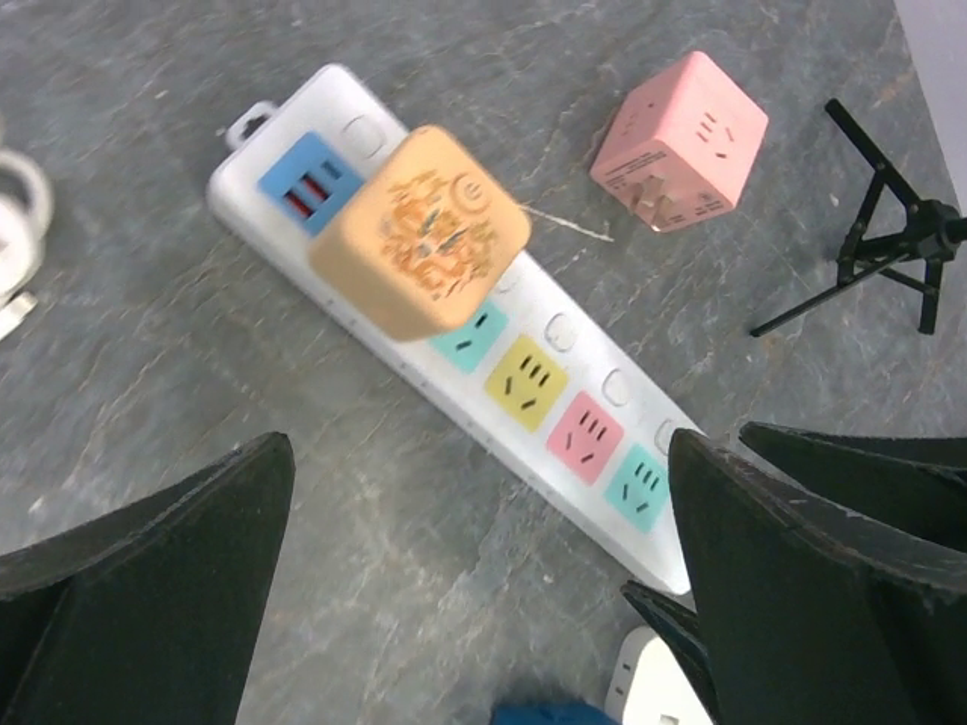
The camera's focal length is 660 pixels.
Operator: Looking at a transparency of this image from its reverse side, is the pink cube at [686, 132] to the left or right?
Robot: left
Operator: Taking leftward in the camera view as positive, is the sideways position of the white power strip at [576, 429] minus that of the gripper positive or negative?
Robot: negative
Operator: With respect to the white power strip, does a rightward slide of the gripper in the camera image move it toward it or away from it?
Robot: toward it
